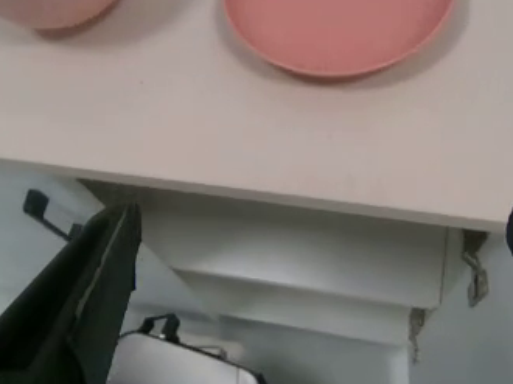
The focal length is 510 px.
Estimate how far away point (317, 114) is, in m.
0.366
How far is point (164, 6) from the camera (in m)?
0.419
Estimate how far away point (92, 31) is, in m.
0.413
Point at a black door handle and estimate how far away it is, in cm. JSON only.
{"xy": [34, 204], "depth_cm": 46.3}
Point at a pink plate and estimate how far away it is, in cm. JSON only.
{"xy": [335, 14], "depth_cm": 40.6}
